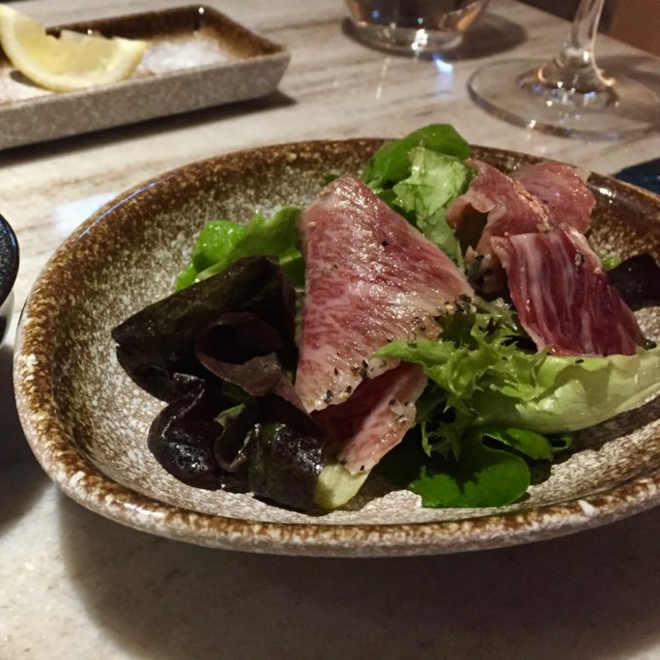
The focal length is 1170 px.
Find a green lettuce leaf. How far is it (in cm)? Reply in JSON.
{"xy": [472, 467], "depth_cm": 30.7}
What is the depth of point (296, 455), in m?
0.296
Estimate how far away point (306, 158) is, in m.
0.407
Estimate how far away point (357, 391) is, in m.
0.314
